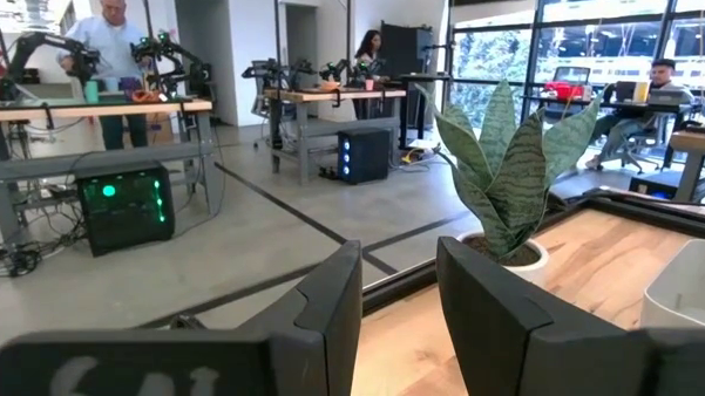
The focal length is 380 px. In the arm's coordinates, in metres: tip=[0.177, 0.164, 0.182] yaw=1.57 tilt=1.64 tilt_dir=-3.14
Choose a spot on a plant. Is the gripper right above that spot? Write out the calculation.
Plant: pixel (512, 163)
Going straight down, the gripper lands: below the image
Offset right in the image ~ 0.118 m
Offset up in the image ~ 0.219 m
Image right, in the arm's axes = (cos(yaw), sin(yaw)) = (cos(1.57), sin(1.57)) = (0.001, 1.000)
Image up, in the arm's axes = (-sin(yaw), cos(yaw)) = (-1.000, 0.001)
Move = offset right * image right + offset up * image up = 0.118 * (0.001, 1.000) + 0.219 * (-1.000, 0.001) = (-0.219, 0.118) m
Goal = tip + move = (0.177, 0.164) + (-0.219, 0.118) = (-0.042, 0.282) m
Distance to move = sqrt((-0.219)**2 + 0.118**2) = 0.249 m
Lined up (within 0.02 m)? 0.249 >= 0.02, so no
